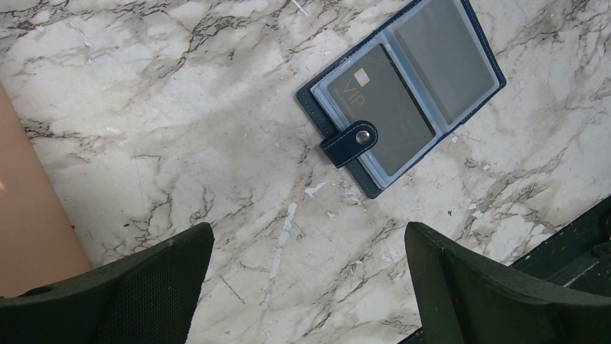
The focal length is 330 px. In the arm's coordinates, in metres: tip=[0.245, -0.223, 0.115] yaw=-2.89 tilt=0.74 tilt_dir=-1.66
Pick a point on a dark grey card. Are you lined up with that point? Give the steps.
Dark grey card: at (370, 92)
Where the gripper would land if it went straight down: (272, 188)
Gap right in the picture ≈ 0.072 m
Gap up in the picture ≈ 0.070 m
Picture right, in the arm's axes = (cos(yaw), sin(yaw)) = (cos(-2.89), sin(-2.89)) = (-0.969, -0.249)
Picture up, in the arm's axes = (-sin(yaw), cos(yaw)) = (0.249, -0.969)
Move = gap right × picture right + gap up × picture up = 0.072 × (-0.969, -0.249) + 0.070 × (0.249, -0.969) = (-0.052, -0.086) m
Goal = tip + move = (0.245, -0.223) + (-0.052, -0.086) = (0.193, -0.309) m
Length of the move = √((-0.052)² + (-0.086)²) = 0.100 m
Lined up (within 0.02 m)? 0.100 ≥ 0.02, so no
